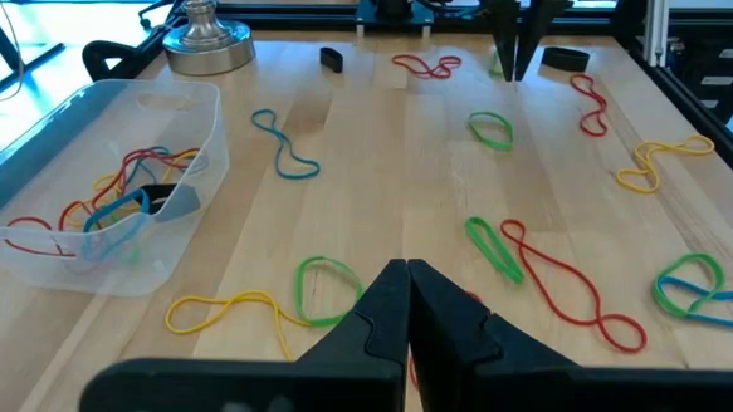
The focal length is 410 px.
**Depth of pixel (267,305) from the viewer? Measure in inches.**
That's 11.7 in.

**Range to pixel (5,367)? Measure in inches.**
10.4 in.

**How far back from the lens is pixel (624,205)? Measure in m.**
Its depth is about 0.374 m.

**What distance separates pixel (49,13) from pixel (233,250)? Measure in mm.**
I get 4358 mm.

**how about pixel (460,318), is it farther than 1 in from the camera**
yes

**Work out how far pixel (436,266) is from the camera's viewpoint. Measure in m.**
Depth: 0.324 m.

